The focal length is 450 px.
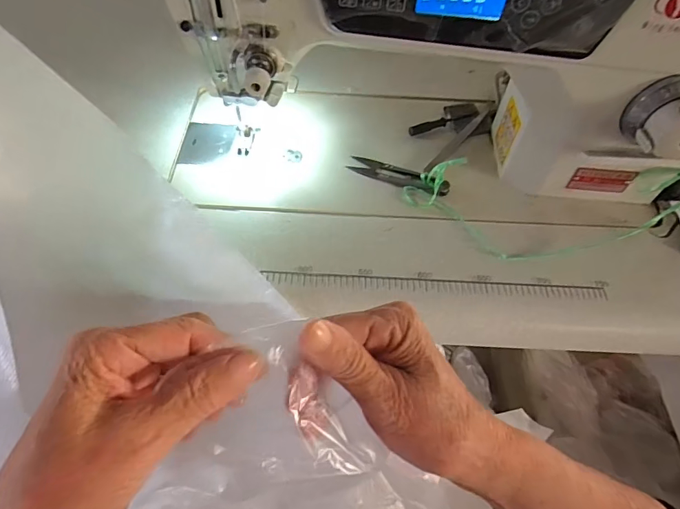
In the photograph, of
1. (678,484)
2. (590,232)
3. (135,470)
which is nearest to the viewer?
(135,470)

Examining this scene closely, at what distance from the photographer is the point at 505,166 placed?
43.1 cm

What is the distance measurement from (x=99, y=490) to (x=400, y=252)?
0.276 meters

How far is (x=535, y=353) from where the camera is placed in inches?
36.76

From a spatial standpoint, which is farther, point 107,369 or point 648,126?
point 648,126

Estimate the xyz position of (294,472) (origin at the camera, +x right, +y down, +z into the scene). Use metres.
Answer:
(-0.022, 0.108, 0.221)

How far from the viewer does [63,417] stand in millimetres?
168

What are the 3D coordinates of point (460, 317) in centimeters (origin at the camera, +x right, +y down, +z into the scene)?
(9.8, 5.2, 36.7)

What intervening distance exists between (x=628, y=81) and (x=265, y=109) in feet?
1.091

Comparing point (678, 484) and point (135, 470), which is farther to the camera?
point (678, 484)

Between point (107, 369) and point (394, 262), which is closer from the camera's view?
point (107, 369)

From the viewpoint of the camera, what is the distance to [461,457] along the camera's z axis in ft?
0.677

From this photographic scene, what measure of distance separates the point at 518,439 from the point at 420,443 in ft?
0.194

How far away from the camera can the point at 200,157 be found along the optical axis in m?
0.437

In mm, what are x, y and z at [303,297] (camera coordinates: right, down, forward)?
(-29, 34, 358)

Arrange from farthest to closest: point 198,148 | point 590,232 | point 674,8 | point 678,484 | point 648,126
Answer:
point 678,484 > point 198,148 > point 590,232 > point 648,126 > point 674,8

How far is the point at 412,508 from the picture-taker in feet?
1.040

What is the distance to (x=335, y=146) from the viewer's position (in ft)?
1.499

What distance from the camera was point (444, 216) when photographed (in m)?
0.409

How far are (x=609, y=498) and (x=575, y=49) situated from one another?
282 millimetres

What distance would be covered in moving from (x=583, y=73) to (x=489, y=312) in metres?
0.193

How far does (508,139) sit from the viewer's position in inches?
16.78

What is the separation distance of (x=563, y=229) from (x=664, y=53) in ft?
0.498
